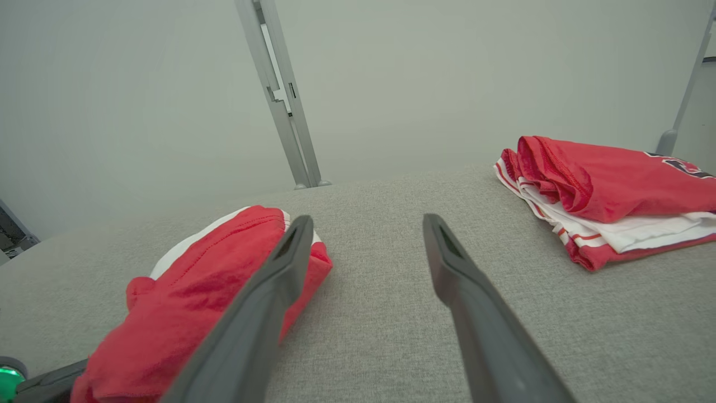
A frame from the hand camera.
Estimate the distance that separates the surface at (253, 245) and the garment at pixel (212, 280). 3.6 cm.
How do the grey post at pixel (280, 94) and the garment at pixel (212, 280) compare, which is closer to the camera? The garment.
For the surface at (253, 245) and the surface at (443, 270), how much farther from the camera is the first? 10.8 cm.
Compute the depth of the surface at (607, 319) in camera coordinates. 18.5 cm.
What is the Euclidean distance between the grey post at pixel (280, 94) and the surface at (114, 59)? 40.8 cm.
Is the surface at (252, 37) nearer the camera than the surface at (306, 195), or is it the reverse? The surface at (306, 195).
